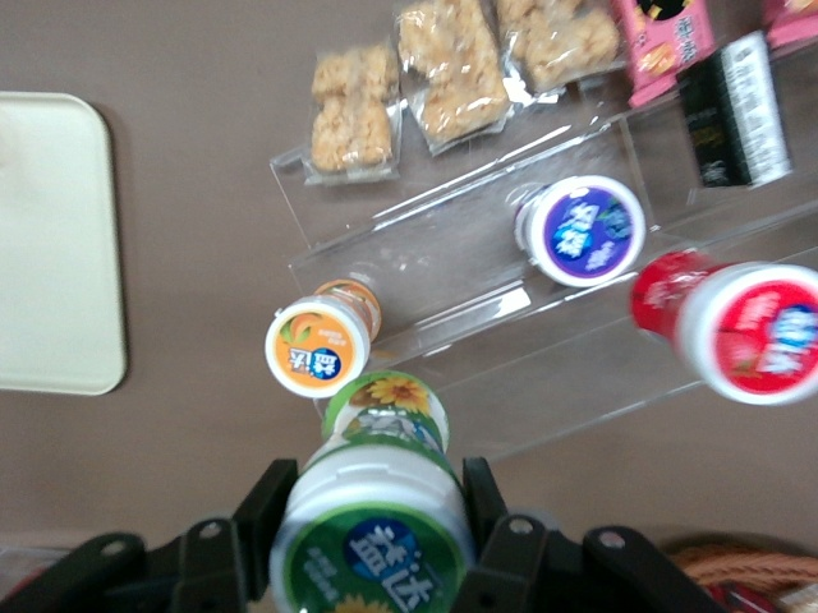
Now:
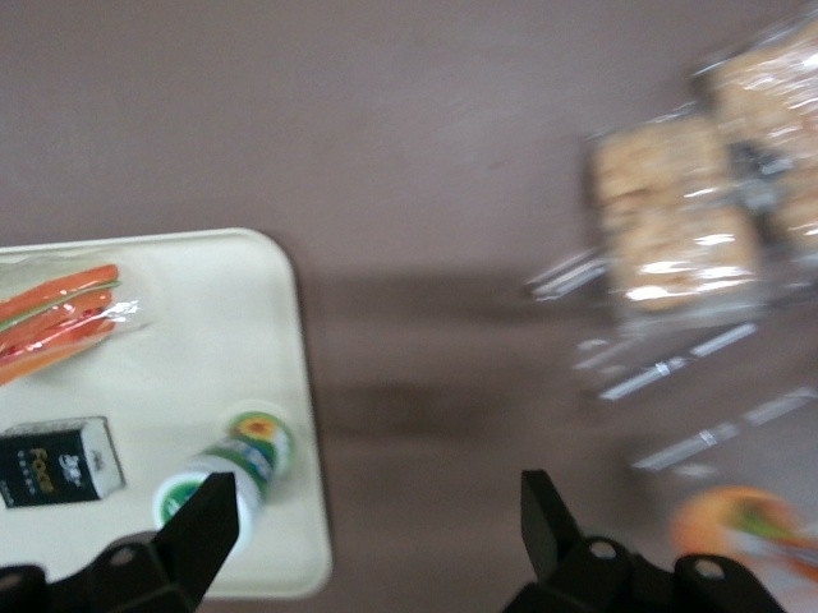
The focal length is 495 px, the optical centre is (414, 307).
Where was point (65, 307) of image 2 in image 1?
out of view
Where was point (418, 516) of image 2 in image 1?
[193, 341]
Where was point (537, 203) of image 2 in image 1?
[285, 102]
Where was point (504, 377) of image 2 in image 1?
[258, 234]
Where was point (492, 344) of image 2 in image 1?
[250, 207]
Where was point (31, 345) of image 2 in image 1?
out of view
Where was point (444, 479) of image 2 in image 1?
[212, 312]
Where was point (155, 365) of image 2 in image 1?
[1, 198]
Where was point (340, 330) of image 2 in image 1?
[142, 185]
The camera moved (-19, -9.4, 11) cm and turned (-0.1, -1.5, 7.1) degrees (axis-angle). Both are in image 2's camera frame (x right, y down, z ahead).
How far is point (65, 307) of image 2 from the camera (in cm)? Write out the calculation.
Same point in image 1: out of view, so can't triangulate
Depth by eye ≈ 29.7 cm
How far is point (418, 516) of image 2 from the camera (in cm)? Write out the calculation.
Same point in image 1: (193, 341)
Lens distortion: small
With the camera's turn undone = (193, 341) rotated by (0.1, 1.5, -7.1) degrees = (214, 366)
Parallax in x = 214 - 418 = -204 px
Pixels from centre = 214 - 414 = -200 px
Depth = (focal length × move right - pixels from centre × move ahead) / parallax = (495 × (-19) - (-200) × 11) / (-204) = (-9405 - (-2200)) / (-204) = -7205 / (-204) = 35.3 cm
